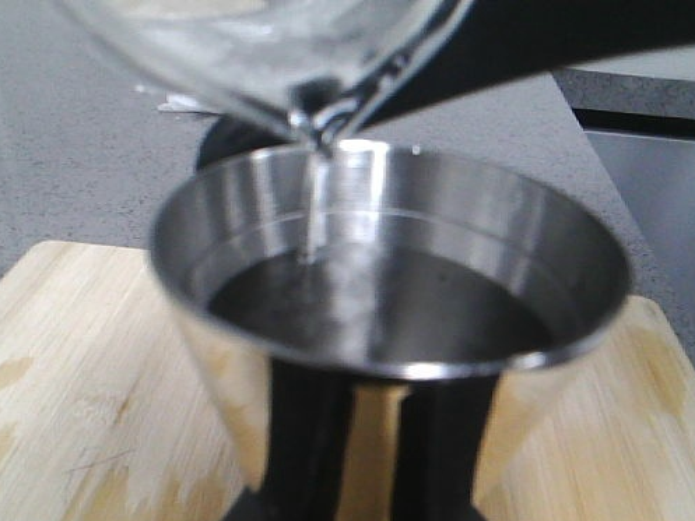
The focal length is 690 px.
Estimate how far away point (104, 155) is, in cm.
43.4
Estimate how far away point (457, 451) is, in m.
0.06
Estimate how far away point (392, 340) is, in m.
0.09
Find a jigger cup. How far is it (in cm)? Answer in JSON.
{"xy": [367, 422], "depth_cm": 5.6}
